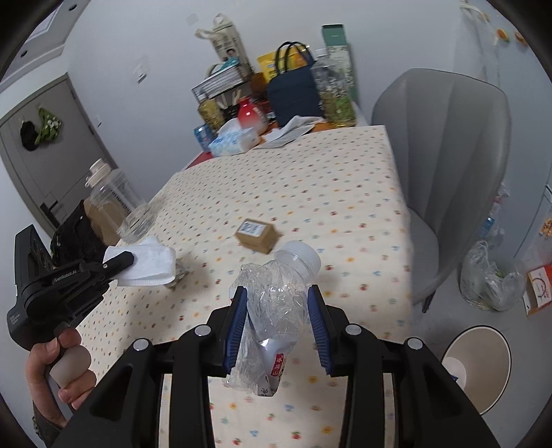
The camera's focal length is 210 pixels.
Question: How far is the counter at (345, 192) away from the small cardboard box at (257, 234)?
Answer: 14.9 cm.

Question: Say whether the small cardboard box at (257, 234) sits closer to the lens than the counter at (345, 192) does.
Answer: Yep.

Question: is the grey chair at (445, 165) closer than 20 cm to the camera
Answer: Nope.

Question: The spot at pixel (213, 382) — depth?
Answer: 17.0 cm.

